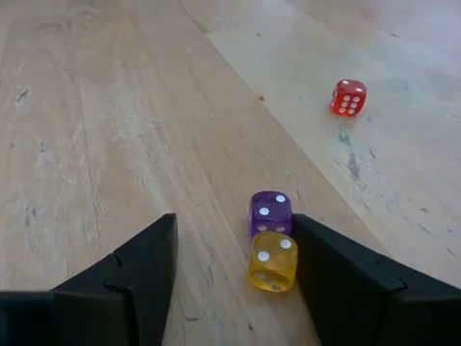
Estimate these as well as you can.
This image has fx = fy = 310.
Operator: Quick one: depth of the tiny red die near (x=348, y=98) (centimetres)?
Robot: 15.0 cm
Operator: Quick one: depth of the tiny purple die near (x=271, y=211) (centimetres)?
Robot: 10.1 cm
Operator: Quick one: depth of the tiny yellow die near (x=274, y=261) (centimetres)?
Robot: 8.9 cm
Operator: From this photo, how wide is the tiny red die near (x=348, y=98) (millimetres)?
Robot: 15 mm
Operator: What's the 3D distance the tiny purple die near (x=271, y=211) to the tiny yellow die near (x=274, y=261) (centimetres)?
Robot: 1.8 cm
